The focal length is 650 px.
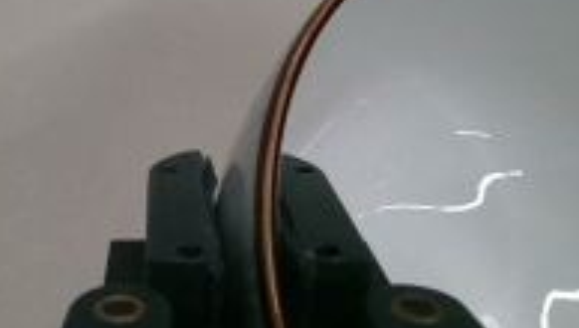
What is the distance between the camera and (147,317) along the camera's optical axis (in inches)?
2.59

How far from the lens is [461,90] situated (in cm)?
12.6

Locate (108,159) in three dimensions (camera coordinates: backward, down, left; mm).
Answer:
(-137, -1, 39)

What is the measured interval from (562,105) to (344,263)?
7.1 centimetres

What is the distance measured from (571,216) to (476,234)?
1.8 centimetres

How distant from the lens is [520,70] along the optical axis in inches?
4.74

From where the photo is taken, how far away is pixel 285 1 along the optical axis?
177mm

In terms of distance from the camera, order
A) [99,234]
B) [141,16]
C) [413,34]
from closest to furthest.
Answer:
[413,34], [99,234], [141,16]

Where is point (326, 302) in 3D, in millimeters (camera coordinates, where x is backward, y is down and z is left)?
(-72, 15, -4)

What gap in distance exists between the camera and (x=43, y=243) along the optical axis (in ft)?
0.407

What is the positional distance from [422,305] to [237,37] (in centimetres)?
10.8

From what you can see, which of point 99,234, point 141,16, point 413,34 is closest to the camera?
point 413,34

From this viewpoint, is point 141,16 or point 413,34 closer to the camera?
point 413,34

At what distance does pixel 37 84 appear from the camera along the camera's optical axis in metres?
0.136

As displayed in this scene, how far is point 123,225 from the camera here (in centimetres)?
13.3

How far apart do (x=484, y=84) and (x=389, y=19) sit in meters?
0.029

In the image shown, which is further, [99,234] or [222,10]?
[222,10]

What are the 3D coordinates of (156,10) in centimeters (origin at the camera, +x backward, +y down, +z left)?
(-15.8, -3.8, 3.3)

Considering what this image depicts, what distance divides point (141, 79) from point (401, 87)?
0.059 metres

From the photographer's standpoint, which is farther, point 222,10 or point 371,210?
point 222,10

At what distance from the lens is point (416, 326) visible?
68mm

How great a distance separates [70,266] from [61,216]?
11 mm

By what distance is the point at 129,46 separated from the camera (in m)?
0.151
